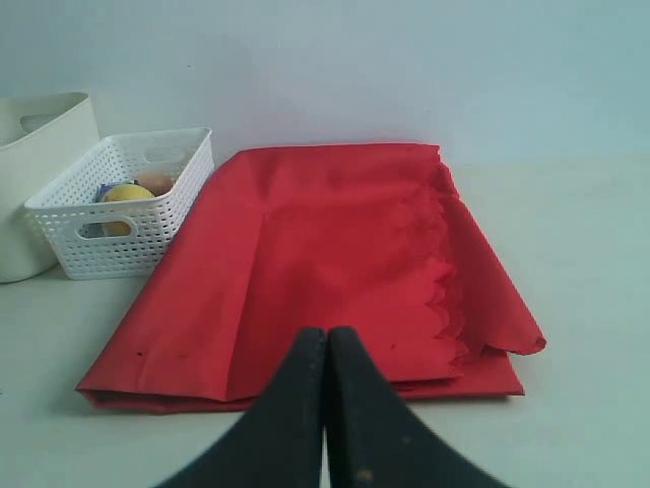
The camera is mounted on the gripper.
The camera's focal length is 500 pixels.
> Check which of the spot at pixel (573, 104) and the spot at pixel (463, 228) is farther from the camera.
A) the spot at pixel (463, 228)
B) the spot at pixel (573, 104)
B
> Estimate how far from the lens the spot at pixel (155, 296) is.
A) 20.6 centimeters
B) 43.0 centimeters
B
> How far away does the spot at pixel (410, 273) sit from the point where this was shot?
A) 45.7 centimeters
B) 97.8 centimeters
A
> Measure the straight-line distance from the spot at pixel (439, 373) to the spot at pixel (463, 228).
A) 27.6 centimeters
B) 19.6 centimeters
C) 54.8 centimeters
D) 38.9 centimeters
B
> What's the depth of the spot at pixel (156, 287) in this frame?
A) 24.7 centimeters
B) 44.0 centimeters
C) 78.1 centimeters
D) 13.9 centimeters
B
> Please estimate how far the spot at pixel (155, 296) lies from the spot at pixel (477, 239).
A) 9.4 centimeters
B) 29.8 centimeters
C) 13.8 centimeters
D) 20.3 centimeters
B
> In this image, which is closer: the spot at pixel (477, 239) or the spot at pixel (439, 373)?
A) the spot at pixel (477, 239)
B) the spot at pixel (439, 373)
B
